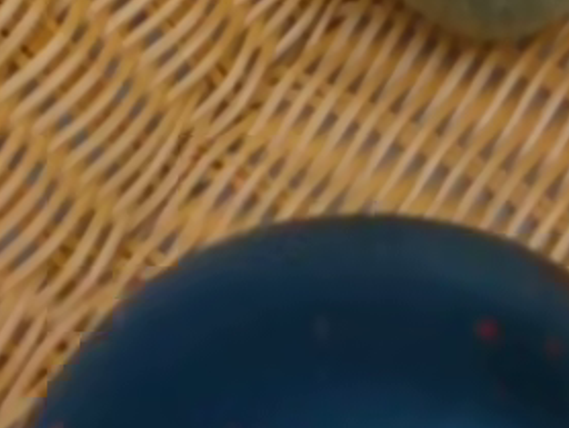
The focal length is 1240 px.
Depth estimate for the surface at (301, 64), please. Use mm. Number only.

260

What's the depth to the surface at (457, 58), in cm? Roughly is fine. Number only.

26

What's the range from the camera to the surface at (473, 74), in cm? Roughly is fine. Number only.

25

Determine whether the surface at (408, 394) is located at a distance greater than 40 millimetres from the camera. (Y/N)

Y.

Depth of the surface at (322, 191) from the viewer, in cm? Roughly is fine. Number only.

25

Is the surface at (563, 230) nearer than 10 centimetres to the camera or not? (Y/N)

N.

